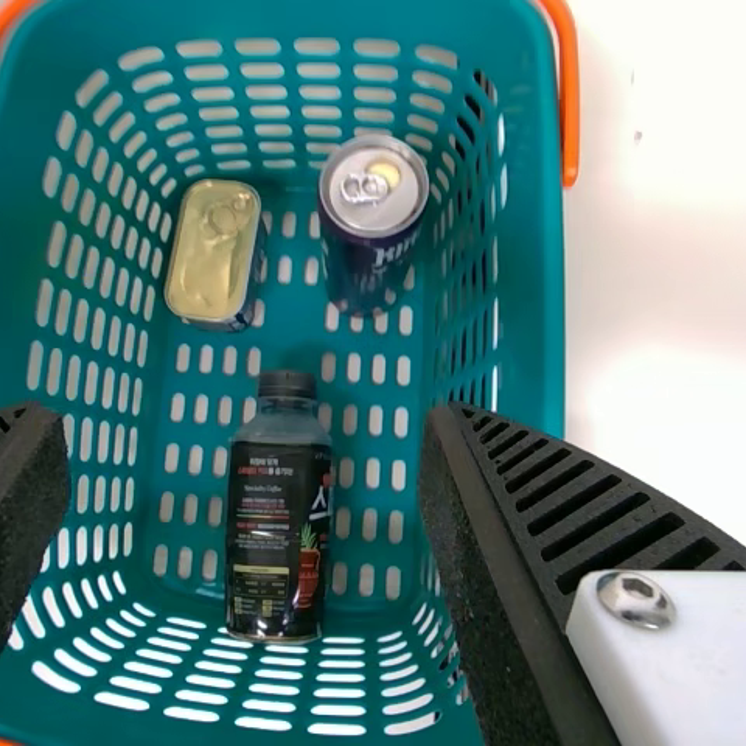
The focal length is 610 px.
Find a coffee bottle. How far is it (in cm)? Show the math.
Position in the image: (280, 521)
Edge pixels: (275, 641), (283, 371)
Apparent size = √((283 − 275)² + (641 − 371)²) = 270 px
Actual size ≈ 16.2 cm
Distance from the camera = focal length × actual size ÷ apparent size = 610 × 16.2 ÷ 270 = 36.6 cm
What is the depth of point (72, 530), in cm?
35.9
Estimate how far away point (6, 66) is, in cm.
29.5
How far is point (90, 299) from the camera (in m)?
0.371
